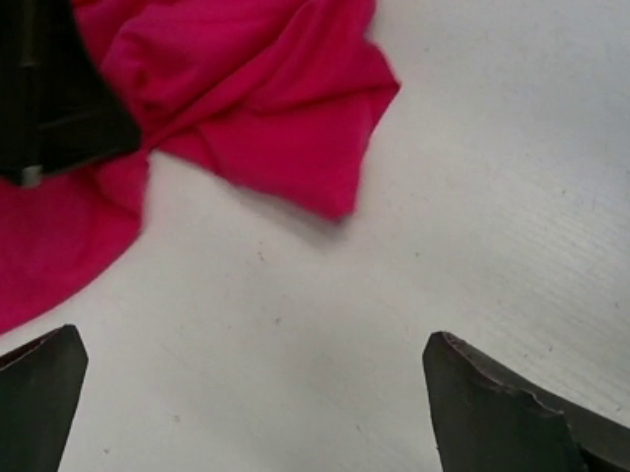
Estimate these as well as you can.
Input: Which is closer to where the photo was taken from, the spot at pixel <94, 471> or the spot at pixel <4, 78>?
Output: the spot at pixel <4, 78>
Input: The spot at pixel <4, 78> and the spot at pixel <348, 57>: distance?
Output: 16.8 cm
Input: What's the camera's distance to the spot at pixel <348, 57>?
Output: 32.9 cm
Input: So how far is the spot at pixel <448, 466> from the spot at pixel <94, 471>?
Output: 21.5 cm
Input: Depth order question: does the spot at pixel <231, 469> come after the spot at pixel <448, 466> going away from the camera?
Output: yep
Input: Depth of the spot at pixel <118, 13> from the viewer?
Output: 35.5 cm
